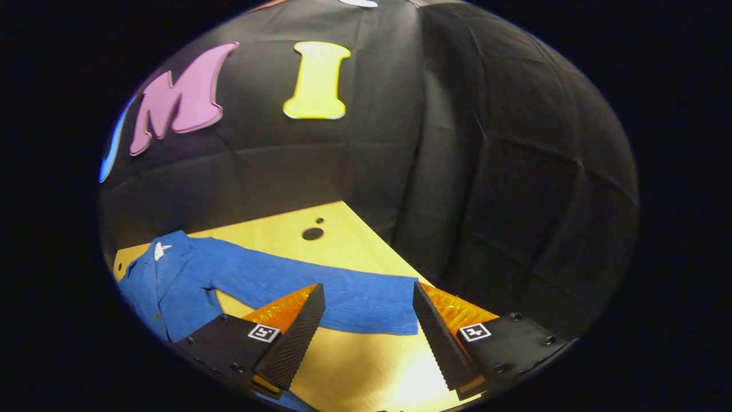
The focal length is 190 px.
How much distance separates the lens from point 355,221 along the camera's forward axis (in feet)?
1.629

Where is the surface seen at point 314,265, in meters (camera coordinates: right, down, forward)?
(-0.098, 0.116, 0.316)

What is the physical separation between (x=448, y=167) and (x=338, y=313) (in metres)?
0.616

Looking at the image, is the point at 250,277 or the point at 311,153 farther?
the point at 311,153

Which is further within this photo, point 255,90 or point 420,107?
point 420,107

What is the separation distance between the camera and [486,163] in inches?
19.02

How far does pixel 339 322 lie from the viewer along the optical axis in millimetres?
210

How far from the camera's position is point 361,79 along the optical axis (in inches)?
16.56

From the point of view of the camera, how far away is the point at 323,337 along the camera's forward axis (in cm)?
18.4

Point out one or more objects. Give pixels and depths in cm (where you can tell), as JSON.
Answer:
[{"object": "desk", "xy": [354, 366]}, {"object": "sleeve", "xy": [366, 297], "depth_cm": 25.7}]

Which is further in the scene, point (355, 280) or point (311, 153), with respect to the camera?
point (311, 153)

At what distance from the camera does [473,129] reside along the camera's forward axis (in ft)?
1.621

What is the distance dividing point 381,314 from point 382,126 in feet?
1.905

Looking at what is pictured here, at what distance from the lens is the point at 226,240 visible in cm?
35.8

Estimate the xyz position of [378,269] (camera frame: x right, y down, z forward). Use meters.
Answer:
(0.022, 0.124, 0.325)

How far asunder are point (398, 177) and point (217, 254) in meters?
0.659

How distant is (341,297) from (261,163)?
0.417 meters

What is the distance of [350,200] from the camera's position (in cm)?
63.8
